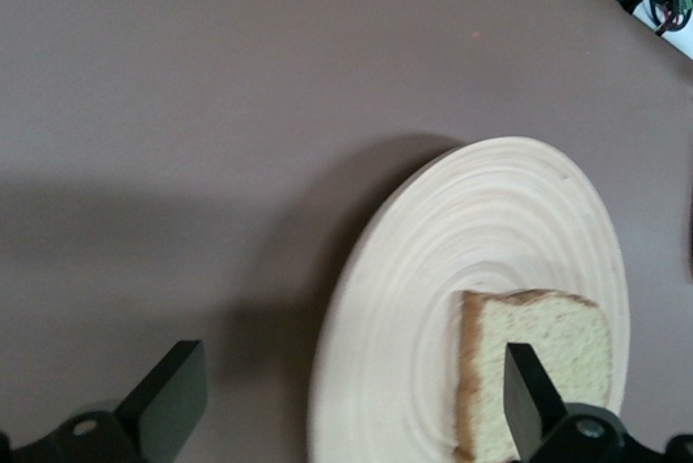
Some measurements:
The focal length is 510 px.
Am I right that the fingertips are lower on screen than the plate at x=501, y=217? yes
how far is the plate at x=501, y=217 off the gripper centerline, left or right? right 9.1 cm
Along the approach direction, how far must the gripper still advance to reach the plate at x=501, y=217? around 19.6 cm
